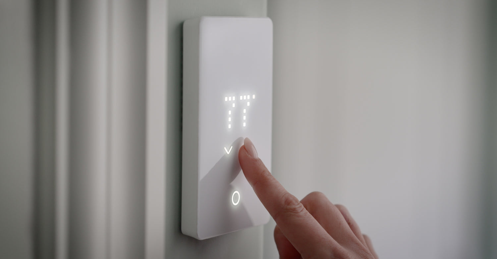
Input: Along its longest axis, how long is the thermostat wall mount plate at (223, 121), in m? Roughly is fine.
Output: 0.14 meters
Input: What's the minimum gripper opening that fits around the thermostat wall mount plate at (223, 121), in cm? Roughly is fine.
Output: 6 centimeters
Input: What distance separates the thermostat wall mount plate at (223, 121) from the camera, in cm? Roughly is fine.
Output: 31 centimeters
